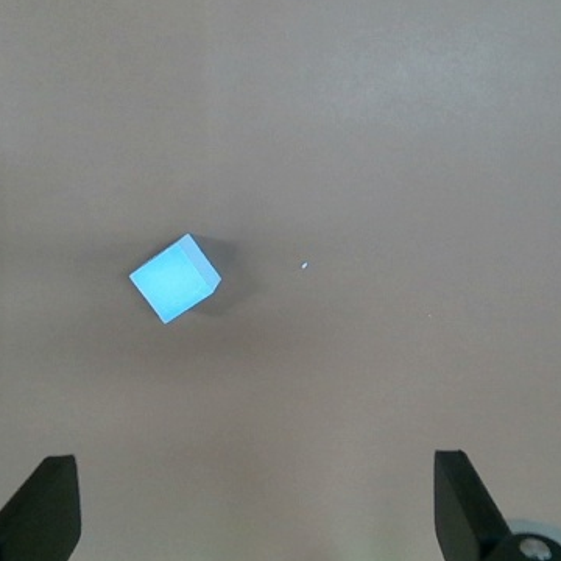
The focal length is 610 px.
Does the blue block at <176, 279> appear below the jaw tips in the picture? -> no
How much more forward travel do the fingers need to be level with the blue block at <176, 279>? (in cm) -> roughly 42.5 centimetres
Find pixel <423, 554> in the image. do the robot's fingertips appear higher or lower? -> higher
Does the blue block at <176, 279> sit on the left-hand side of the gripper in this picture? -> yes
